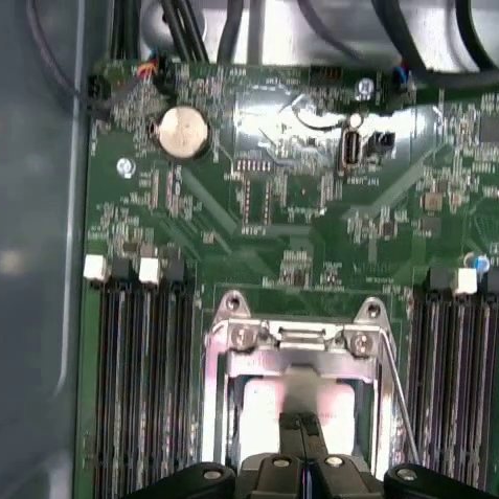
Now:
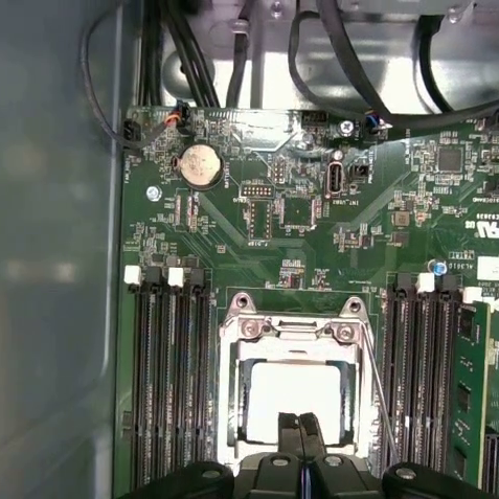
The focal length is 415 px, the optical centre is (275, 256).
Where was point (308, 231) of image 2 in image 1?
[316, 216]
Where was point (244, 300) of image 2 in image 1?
[236, 301]
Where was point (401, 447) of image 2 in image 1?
hidden
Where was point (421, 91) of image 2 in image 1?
[456, 47]
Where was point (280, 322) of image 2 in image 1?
[281, 329]
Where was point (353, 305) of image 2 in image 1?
[370, 309]
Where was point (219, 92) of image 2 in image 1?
[208, 48]
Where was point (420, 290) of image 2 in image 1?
[457, 291]
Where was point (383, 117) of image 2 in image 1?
[415, 71]
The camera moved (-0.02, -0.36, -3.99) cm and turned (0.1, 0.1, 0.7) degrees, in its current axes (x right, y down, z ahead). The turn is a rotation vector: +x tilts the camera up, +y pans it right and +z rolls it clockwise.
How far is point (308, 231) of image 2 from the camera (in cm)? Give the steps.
Match in image 1: (316, 216)
Lens distortion: small
With the camera's turn undone = (316, 216) rotated by (-0.1, -0.1, -0.7) degrees = (315, 216)
Shift in y = 216 - 231 = -15 px
Pixels from centre = 216 - 256 = -40 px
Depth = (focal length * move down - pixels from centre * move ahead) / shift = (415 * (-0.36) - (-40) * (-3.99)) / (-15) = (-149.4 - 159.6) / (-15) = -309 / (-15) = 20.6 cm
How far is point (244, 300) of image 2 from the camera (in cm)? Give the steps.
Match in image 1: (236, 301)
Lens distortion: small
With the camera's turn undone = (236, 301) rotated by (-0.1, -0.1, -0.7) degrees = (236, 302)
Shift in x = 236 - 244 = -8 px, too small to triangulate
Depth by eye ≈ 20.8 cm
